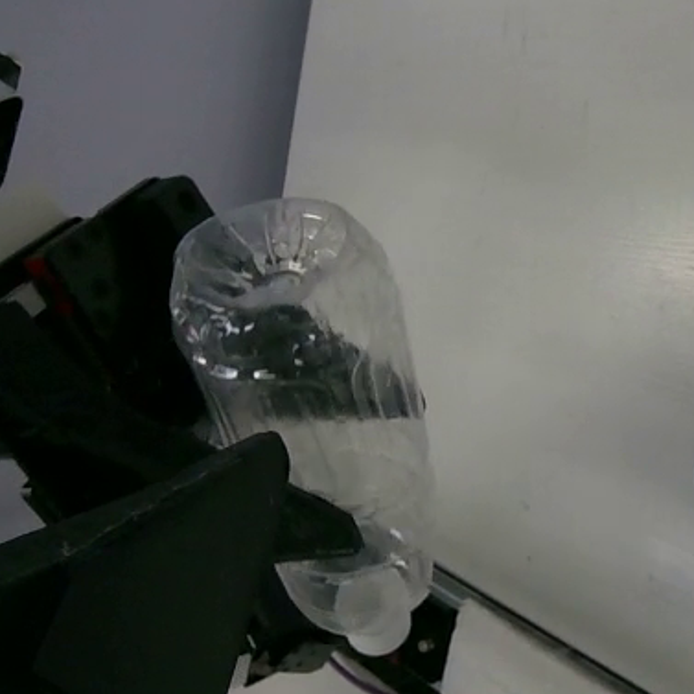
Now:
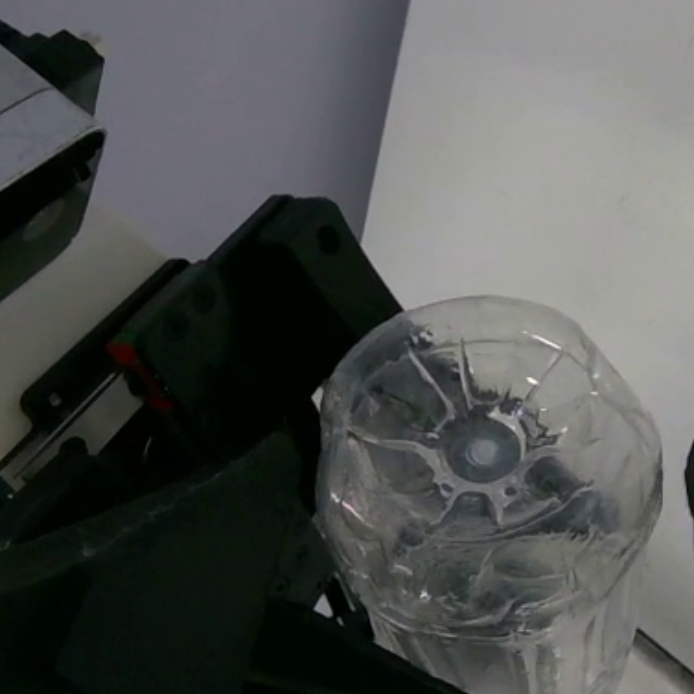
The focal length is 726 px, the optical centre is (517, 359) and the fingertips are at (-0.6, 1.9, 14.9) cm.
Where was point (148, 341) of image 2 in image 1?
[54, 256]
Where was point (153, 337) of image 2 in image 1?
[58, 254]
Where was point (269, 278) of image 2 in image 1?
[141, 227]
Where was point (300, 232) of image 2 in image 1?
[166, 193]
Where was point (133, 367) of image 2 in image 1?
[43, 275]
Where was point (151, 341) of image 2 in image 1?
[56, 256]
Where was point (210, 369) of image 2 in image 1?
[99, 282]
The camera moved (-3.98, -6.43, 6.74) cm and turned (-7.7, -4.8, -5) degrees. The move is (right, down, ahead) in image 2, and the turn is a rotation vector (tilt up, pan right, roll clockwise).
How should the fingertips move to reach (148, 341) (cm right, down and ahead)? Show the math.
Same point in image 1: (54, 256)
Lens distortion: small
Without the rotation = (54, 256) rotated by (7.7, 4.8, 5) degrees = (137, 124)
Disparity in y = 124 - 341 = -217 px
Pixels from centre = 124 - 359 = -235 px
Depth = (focal length * move down - pixels from centre * move ahead) / disparity = (726 * (-6.43) - (-235) * 6.74) / (-217) = (-4668.18 - (-1583.9)) / (-217) = -3084.28 / (-217) = 14.2 cm
Right of the camera = (x - centre x) * depth / focal length = (148 - 517) * 14.2 / 726 = -7.2 cm
Down from the camera = (y - centre y) * depth / focal length = (341 - 359) * 14.2 / 726 = -0.4 cm
Offset = (right, down, depth) - fingertips = (-7.2, -0.4, 14.2) - (-0.6, 1.9, 14.9) = (-6.6, -2.3, -0.7) cm
Between the fingers? no
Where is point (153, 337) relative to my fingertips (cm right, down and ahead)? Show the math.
Same point in image 1: (58, 254)
Lens distortion: small
Without the rotation = (58, 254) rotated by (7.7, 4.8, 5) degrees = (141, 122)
Disparity in y = 122 - 337 = -215 px
Pixels from centre = 122 - 359 = -237 px
Depth = (focal length * move down - pixels from centre * move ahead) / disparity = (726 * (-6.43) - (-237) * 6.74) / (-215) = (-4668.18 - (-1597.38)) / (-215) = -3070.8 / (-215) = 14.3 cm
Right of the camera = (x - centre x) * depth / focal length = (153 - 517) * 14.3 / 726 = -7.2 cm
Down from the camera = (y - centre y) * depth / focal length = (337 - 359) * 14.3 / 726 = -0.4 cm
Offset = (right, down, depth) - fingertips = (-7.2, -0.4, 14.3) - (-0.6, 1.9, 14.9) = (-6.6, -2.3, -0.6) cm
Between the fingers? no
